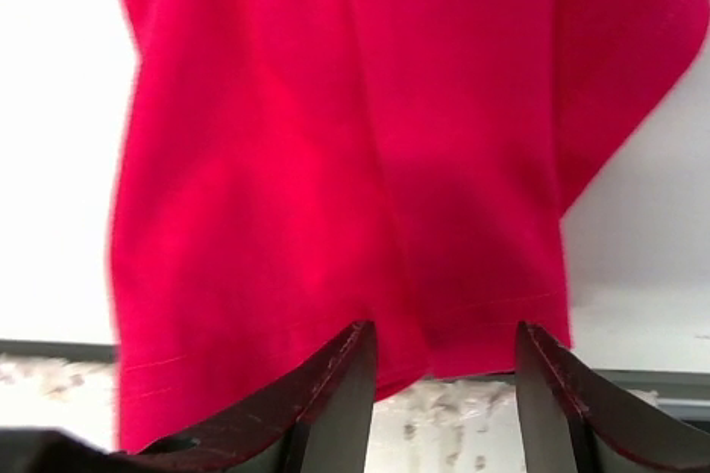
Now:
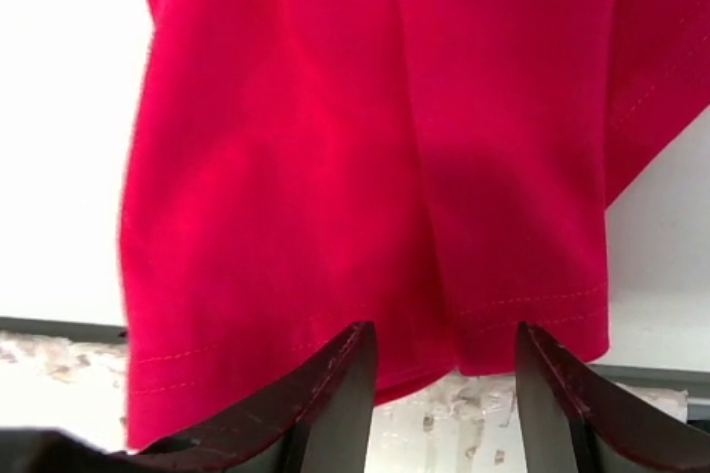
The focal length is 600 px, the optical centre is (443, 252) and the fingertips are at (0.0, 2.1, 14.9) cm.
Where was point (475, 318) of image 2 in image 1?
[443, 324]
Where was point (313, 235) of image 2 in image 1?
[288, 249]
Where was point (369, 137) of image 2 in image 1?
[336, 156]
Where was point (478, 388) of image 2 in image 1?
[456, 395]
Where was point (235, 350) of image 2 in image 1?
[218, 358]
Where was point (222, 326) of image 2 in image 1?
[206, 336]
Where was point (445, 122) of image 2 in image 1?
[404, 139]
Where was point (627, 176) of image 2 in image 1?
[578, 185]
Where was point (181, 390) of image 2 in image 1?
[169, 395]
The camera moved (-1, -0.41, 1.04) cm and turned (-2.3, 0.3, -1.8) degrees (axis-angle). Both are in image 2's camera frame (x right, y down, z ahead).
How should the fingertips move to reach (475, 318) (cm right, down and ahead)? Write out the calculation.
Match in image 1: (443, 324)
Lens distortion: small
With the camera's turn undone = (443, 324) rotated by (2.3, -0.3, 1.8) degrees = (438, 300)
Parallax in x = 438 − 475 = -37 px
Pixels from centre = 438 − 443 = -5 px
Depth = (focal length × move right − pixels from centre × move ahead) ÷ parallax = (600 × (-1) − (-5) × 1.04) ÷ (-37) = (-600 − (-5.2)) ÷ (-37) = -594.8 ÷ (-37) = 16.1 cm
Right of the camera = (x − centre x) × depth ÷ focal length = (475 − 443) × 16.1 ÷ 600 = 0.9 cm
Down from the camera = (y − centre y) × depth ÷ focal length = (318 − 252) × 16.1 ÷ 600 = 1.8 cm
Offset = (right, down, depth) − fingertips = (0.9, 1.8, 16.1) − (0.0, 2.1, 14.9) = (0.9, -0.3, 1.2) cm
Between the fingers? maybe
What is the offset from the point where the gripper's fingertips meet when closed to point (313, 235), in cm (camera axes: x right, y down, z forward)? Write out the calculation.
Match in image 1: (288, 249)
Lens distortion: small
With the camera's turn undone = (288, 249) rotated by (2.3, -0.3, 1.8) degrees = (285, 220)
Parallax in x = 285 − 313 = -28 px
Pixels from centre = 285 − 443 = -158 px
Depth = (focal length × move right − pixels from centre × move ahead) ÷ parallax = (600 × (-1) − (-158) × 1.04) ÷ (-28) = (-600 − (-164.32)) ÷ (-28) = -435.68 ÷ (-28) = 15.6 cm
Right of the camera = (x − centre x) × depth ÷ focal length = (313 − 443) × 15.6 ÷ 600 = -3.4 cm
Down from the camera = (y − centre y) × depth ÷ focal length = (235 − 252) × 15.6 ÷ 600 = -0.4 cm
Offset = (right, down, depth) − fingertips = (-3.4, -0.4, 15.6) − (0.0, 2.1, 14.9) = (-3.4, -2.5, 0.7) cm
Between the fingers? no
